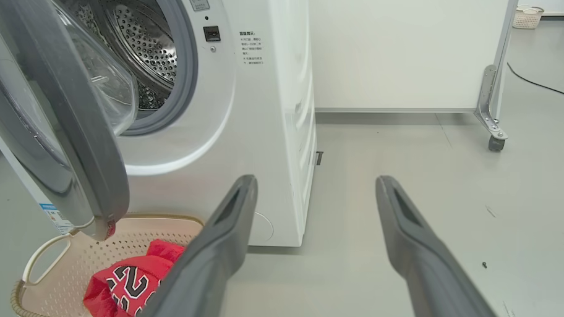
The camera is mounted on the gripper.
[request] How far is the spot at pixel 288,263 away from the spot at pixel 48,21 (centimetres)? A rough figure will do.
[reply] 55 cm
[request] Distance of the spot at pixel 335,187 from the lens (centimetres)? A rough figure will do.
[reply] 82 cm
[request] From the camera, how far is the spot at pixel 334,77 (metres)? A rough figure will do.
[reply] 1.01 m
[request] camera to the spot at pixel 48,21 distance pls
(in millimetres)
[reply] 207 mm
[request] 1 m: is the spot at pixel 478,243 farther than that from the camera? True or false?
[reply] False
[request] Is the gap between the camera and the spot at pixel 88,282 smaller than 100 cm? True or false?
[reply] True
